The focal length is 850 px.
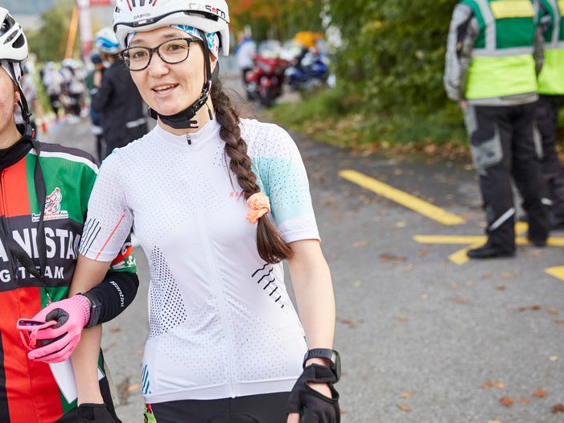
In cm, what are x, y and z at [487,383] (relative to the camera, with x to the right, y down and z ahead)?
(116, 97, 481)

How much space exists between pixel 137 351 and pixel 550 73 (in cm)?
459

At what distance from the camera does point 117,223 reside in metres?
2.43

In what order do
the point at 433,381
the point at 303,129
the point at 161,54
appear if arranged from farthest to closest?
the point at 303,129 > the point at 433,381 > the point at 161,54

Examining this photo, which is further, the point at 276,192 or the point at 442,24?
the point at 442,24

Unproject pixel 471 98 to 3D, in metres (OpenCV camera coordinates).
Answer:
(1.59, -0.95, 7.14)

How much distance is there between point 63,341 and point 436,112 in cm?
1269

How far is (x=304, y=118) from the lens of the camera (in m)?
18.9

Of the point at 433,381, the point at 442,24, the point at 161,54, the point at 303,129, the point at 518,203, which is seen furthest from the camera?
the point at 303,129

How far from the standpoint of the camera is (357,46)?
1492 cm

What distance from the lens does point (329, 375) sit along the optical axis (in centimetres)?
212

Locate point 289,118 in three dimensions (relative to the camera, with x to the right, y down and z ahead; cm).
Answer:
(17, -214, 1947)

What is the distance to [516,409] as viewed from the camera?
4.48m

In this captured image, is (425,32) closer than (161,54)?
No

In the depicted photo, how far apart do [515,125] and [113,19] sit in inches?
214

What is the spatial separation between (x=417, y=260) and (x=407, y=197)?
2704 mm

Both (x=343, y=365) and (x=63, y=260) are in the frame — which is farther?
(x=343, y=365)

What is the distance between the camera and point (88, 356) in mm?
2430

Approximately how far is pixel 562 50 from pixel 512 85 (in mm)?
1086

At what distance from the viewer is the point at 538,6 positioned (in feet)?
24.9

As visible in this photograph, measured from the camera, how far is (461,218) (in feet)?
28.4

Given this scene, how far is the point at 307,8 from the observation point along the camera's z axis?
56.3 ft

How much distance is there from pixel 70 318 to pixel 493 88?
544cm
